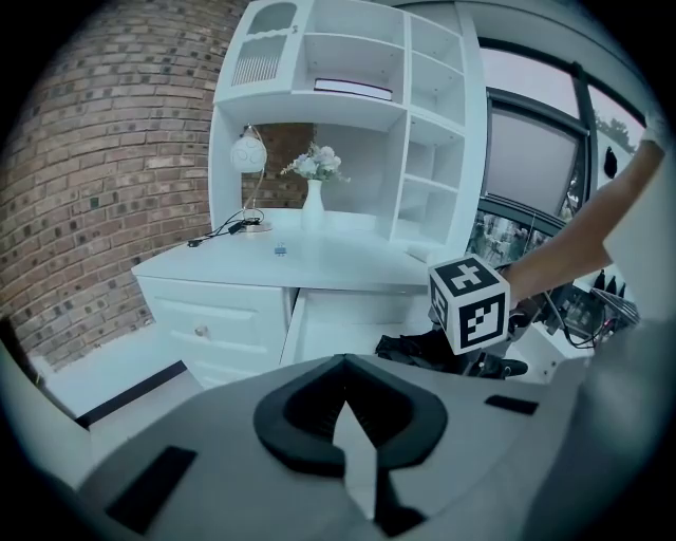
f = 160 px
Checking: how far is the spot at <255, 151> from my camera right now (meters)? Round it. About 0.41 meters.
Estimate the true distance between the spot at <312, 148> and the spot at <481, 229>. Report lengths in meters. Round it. About 1.23 meters.
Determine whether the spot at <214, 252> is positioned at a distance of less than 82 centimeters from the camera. Yes.
